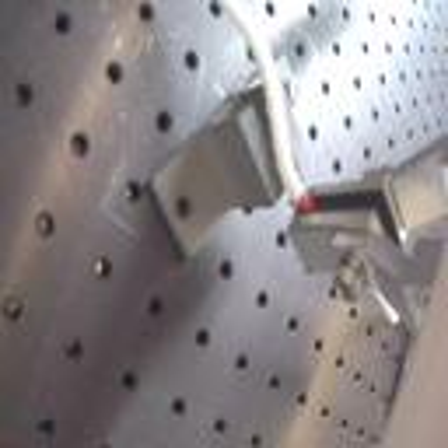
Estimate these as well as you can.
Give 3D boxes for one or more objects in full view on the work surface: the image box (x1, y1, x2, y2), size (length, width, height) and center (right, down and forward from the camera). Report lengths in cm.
1. gray metal bracket: [150, 88, 280, 256]; [4.9, 2.9, 2.9]; [0.1, -1.5, 14.2] cm

